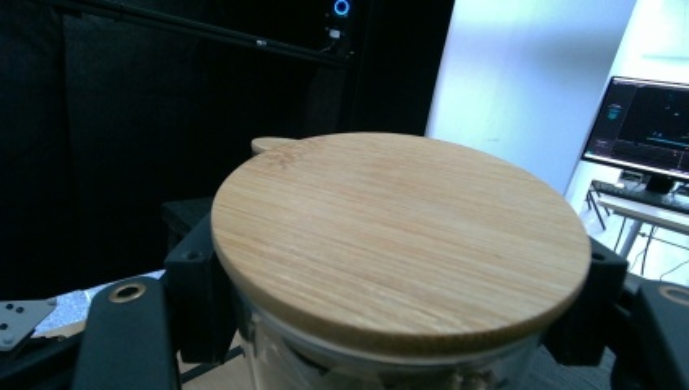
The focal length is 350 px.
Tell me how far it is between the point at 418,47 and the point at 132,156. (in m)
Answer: 1.20 m.
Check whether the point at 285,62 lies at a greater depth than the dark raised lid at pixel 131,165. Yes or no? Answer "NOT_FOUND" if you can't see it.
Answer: NOT_FOUND
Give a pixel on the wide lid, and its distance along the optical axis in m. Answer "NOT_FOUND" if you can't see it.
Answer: 398,236, 0.07 m
